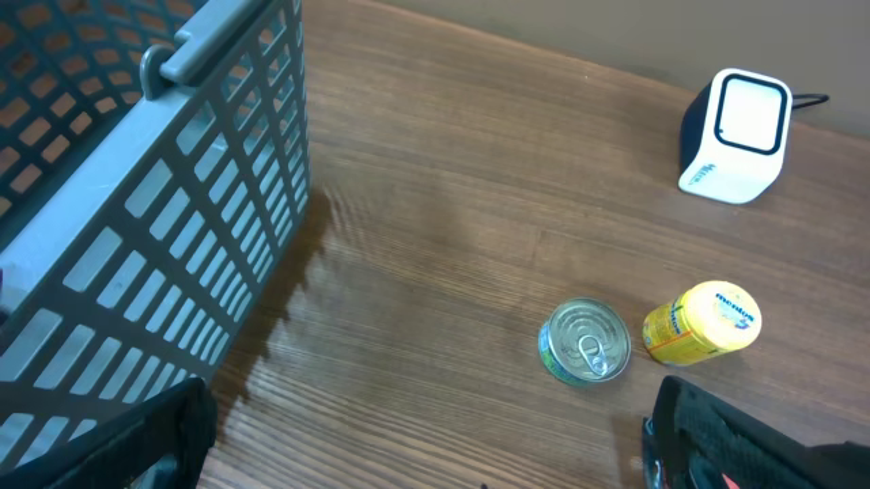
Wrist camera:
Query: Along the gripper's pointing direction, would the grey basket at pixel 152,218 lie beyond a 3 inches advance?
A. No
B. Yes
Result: B.
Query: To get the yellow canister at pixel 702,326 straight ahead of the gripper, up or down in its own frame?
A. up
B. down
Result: B.
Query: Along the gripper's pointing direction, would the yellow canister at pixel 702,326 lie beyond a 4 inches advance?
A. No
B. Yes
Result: B.
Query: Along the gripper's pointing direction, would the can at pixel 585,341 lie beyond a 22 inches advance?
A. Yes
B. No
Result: B.
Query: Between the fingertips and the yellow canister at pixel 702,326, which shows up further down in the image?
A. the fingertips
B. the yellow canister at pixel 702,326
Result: A.
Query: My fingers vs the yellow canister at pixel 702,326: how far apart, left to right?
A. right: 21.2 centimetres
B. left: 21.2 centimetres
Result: A.
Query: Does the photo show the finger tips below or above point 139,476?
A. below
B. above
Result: B.
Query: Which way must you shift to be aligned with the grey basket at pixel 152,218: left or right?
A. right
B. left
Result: B.
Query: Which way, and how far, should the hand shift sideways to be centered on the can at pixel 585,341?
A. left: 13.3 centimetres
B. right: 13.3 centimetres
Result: B.
